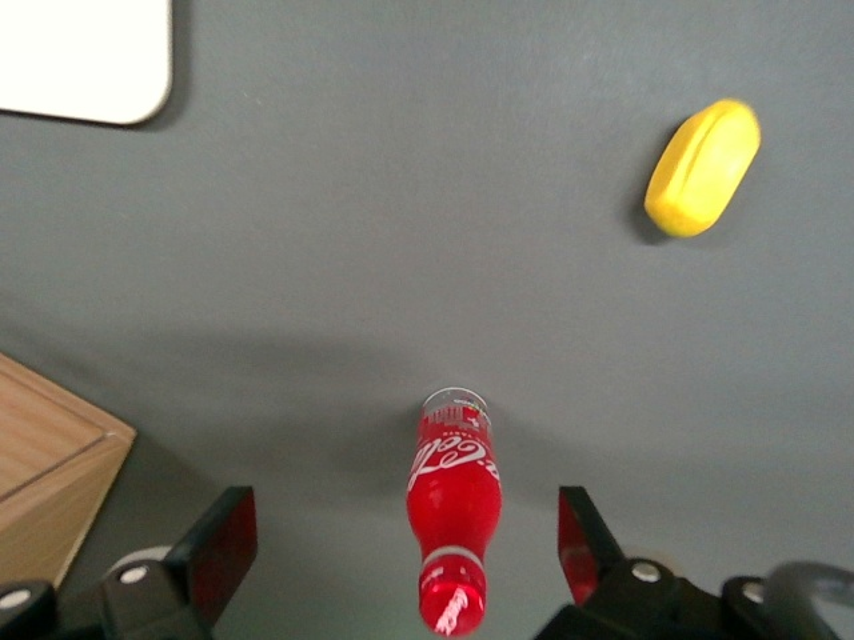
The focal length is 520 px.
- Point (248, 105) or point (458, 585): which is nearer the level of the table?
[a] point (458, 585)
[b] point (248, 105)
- [b]
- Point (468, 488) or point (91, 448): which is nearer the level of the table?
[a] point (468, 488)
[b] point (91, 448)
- [b]
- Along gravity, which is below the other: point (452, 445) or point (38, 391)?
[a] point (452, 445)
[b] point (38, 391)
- [b]
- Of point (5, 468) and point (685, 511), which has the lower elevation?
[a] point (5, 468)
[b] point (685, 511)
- [b]
